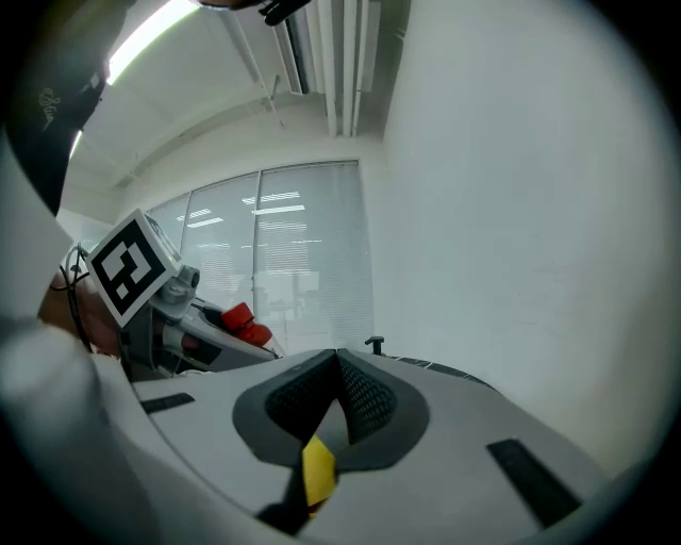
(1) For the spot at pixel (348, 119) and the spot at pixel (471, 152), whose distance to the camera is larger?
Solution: The spot at pixel (348, 119).
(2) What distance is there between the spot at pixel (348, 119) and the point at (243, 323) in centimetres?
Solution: 200.3 cm.
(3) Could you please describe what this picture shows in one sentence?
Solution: It is a fisheye view from a gripper with dark textured fingers in an indoor room with pale walls, a glass partition with blinds, and another device bearing a black-and-white marker cube on the left.
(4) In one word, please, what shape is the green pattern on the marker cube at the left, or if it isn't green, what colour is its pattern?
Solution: Black
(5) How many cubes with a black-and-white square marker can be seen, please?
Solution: Just one cube
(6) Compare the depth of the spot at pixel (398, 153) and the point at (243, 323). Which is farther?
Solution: The spot at pixel (398, 153).
